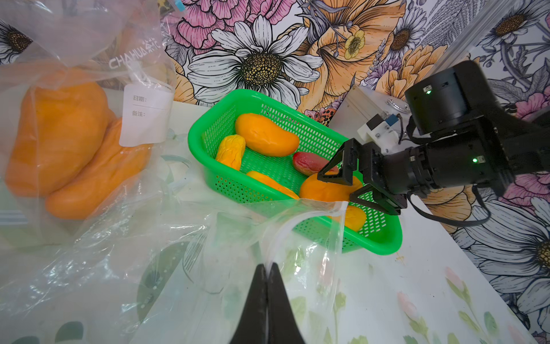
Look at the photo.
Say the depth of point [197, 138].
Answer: 0.299 m
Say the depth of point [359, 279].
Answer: 0.344 m
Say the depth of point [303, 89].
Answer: 0.564 m
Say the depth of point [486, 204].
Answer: 0.532 m
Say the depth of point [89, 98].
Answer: 0.218 m
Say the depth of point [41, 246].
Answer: 0.218 m
